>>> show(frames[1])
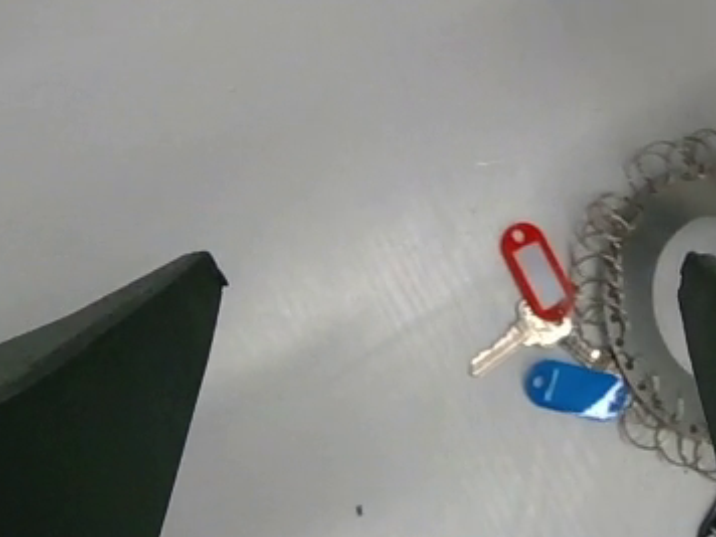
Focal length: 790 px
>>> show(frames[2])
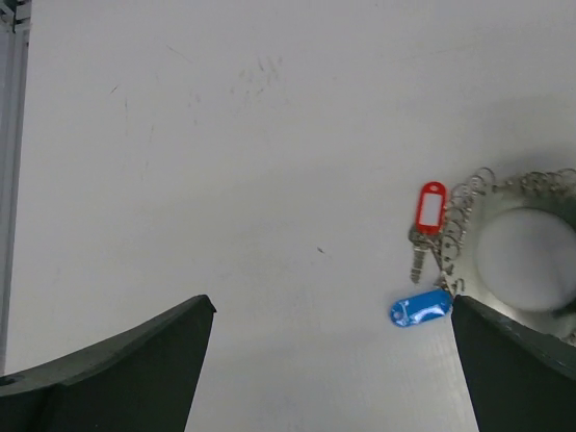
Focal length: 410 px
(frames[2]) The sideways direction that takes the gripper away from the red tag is left.
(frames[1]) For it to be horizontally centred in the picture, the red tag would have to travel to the left.
